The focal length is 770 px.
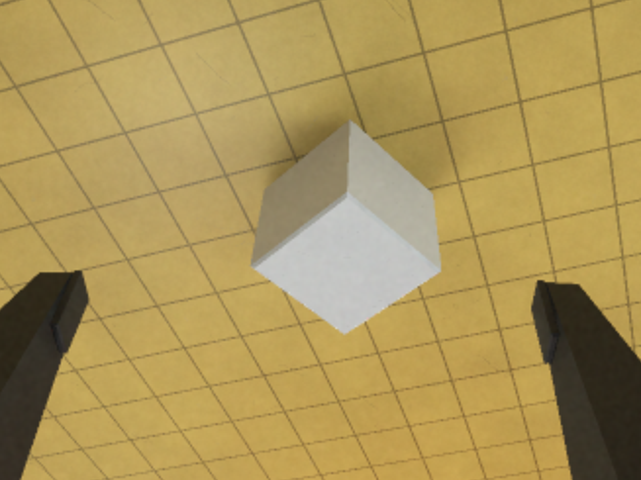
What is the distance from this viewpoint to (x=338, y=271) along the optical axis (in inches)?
9.87

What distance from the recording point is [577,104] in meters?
0.256

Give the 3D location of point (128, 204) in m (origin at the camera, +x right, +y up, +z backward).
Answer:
(-0.072, 0.013, -0.294)

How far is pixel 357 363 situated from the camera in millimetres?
345

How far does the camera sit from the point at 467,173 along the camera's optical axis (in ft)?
0.907

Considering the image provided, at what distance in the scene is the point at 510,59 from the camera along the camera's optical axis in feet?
0.809

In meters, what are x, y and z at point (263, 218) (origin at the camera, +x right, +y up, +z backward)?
(-0.019, 0.008, -0.268)

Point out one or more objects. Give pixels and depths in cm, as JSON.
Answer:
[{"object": "block", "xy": [347, 230], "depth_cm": 23.9}]

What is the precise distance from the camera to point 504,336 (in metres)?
0.330

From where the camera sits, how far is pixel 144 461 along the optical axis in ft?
1.314

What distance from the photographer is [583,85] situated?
0.824ft
